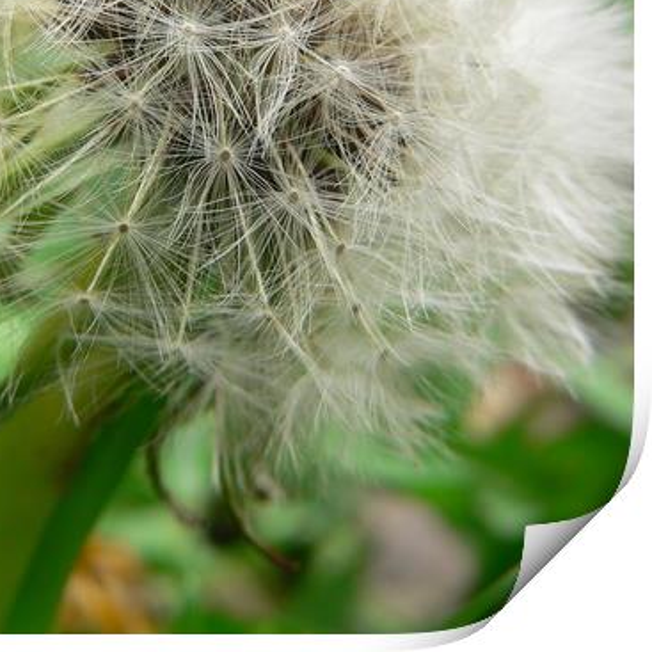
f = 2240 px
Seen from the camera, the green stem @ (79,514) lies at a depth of 12.6 cm.
